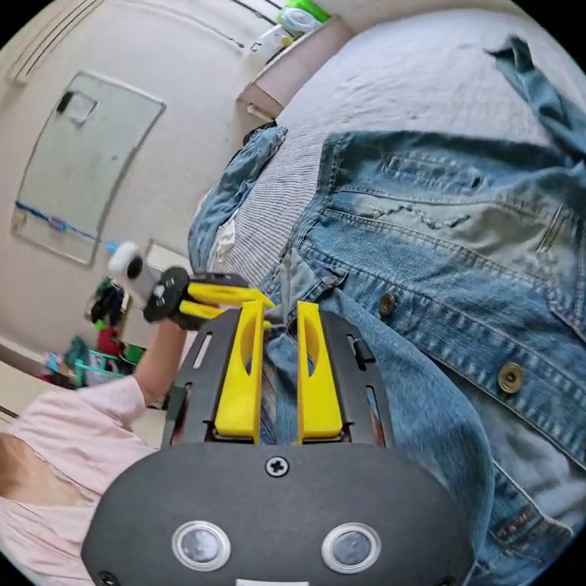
(1) what depth is point (95, 276) at
(in centimetres) Format: JSON
Solution: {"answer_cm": 124.3}
(2) Point (305, 165): less than 100 centimeters from camera? Format: JSON
Solution: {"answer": true}
(3) What is the distance between point (110, 334) and point (333, 192), measured point to point? (in centimetres) Format: JSON
Solution: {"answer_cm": 189.8}
(4) Find the distance between point (333, 192) and the camera. (in centimetres) Format: JSON
Solution: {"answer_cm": 34.2}
(5) please estimate depth for point (141, 333)
(in centimetres) Format: JSON
Solution: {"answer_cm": 118.7}
(6) I'd like the distance from the camera to point (135, 239). (in centimetres) Format: JSON
Solution: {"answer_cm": 132.8}
